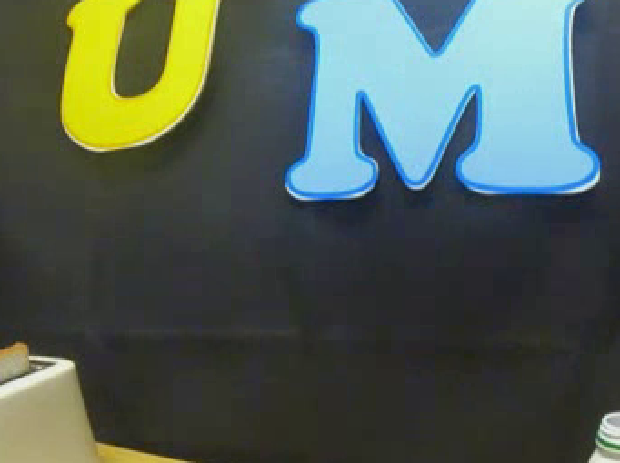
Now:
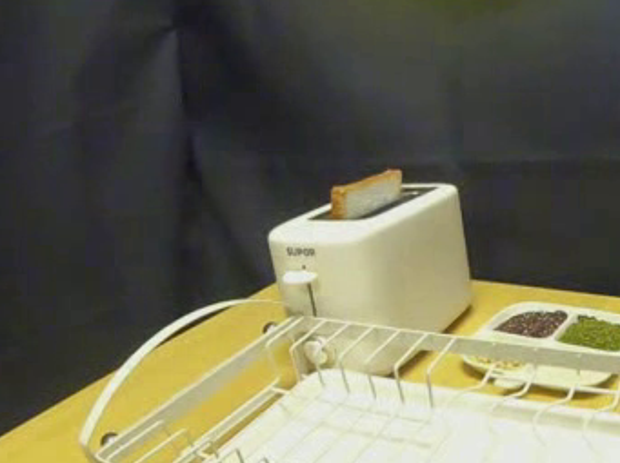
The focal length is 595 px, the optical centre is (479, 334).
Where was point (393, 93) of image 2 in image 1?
[52, 253]
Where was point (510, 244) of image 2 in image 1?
[144, 413]
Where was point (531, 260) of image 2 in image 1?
[162, 430]
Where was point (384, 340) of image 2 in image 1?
out of view
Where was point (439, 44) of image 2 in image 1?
[93, 207]
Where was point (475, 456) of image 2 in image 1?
out of view
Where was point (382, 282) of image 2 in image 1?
out of view
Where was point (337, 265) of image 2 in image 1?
out of view
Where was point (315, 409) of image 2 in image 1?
out of view
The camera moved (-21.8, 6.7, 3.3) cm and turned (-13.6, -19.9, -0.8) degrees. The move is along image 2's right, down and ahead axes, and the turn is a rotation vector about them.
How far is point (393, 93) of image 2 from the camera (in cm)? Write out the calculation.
Match in image 1: (52, 253)
Lens distortion: too large to triangulate
Depth: about 74.3 cm
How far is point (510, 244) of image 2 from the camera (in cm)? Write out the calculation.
Match in image 1: (144, 413)
Lens distortion: too large to triangulate
Depth: about 77.5 cm
